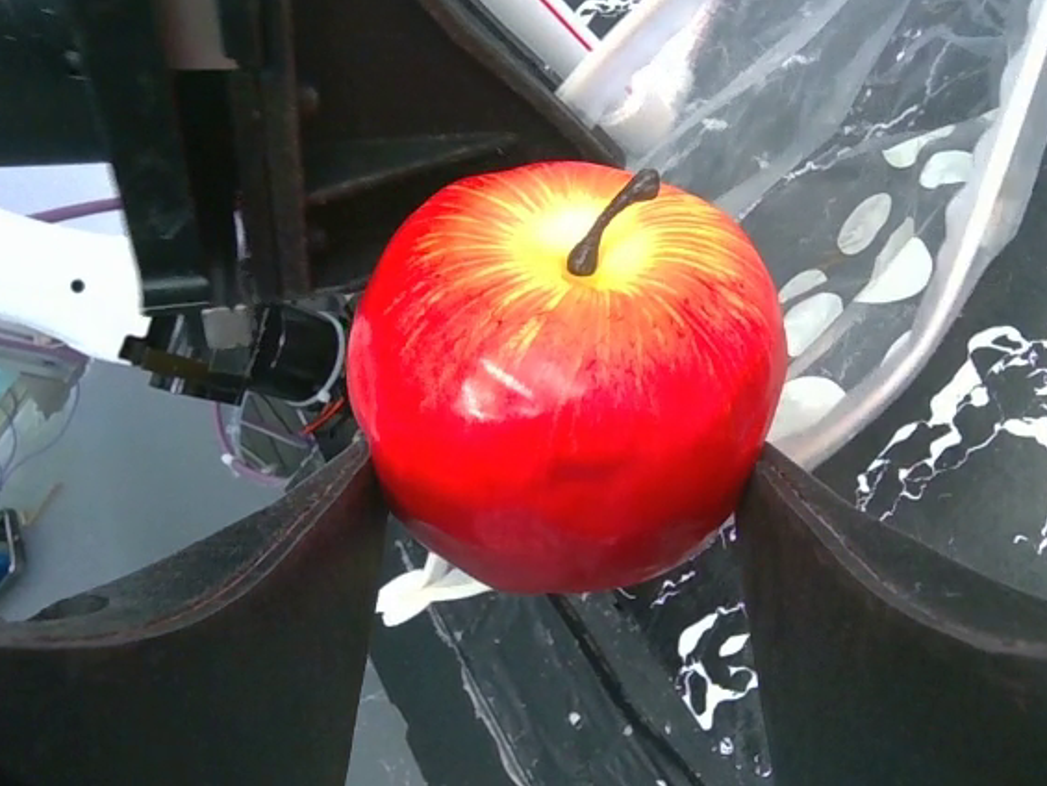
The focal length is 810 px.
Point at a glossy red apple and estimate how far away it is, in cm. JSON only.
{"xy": [566, 373], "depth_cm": 11.1}
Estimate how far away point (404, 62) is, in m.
0.142
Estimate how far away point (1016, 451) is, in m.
0.317
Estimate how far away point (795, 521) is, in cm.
10.5
